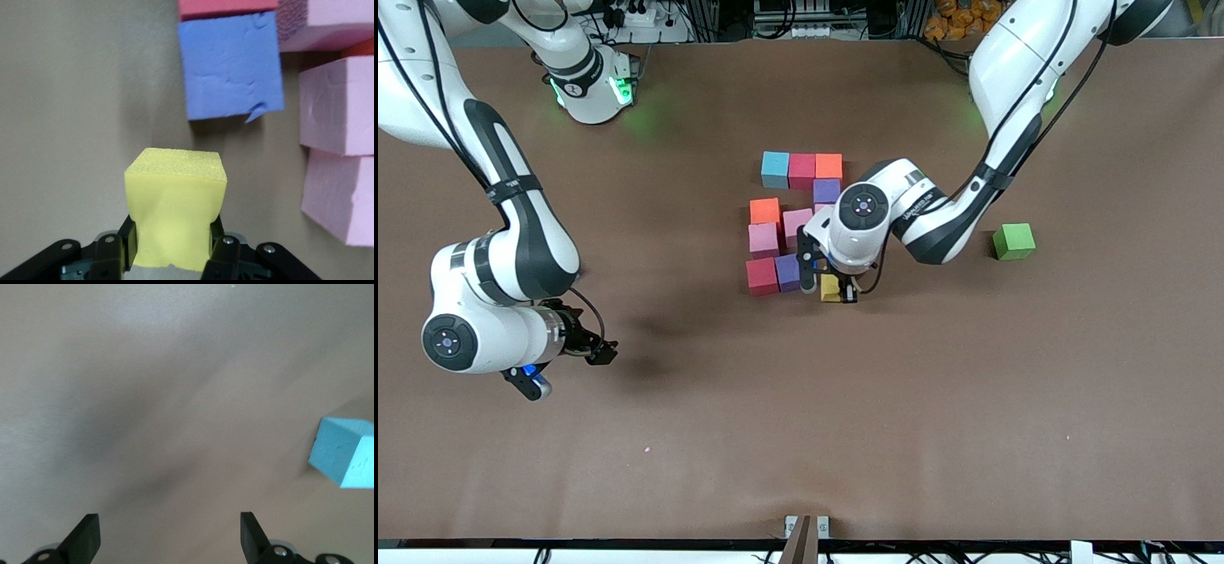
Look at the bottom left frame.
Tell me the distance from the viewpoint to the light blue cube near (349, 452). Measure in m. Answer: 0.24
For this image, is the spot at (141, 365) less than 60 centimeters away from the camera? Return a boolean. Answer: True
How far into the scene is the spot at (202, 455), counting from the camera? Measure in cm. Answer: 28
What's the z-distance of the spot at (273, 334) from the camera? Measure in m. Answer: 0.24
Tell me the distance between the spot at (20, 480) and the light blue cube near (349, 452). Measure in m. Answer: 0.35
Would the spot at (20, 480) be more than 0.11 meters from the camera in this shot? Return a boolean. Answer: True
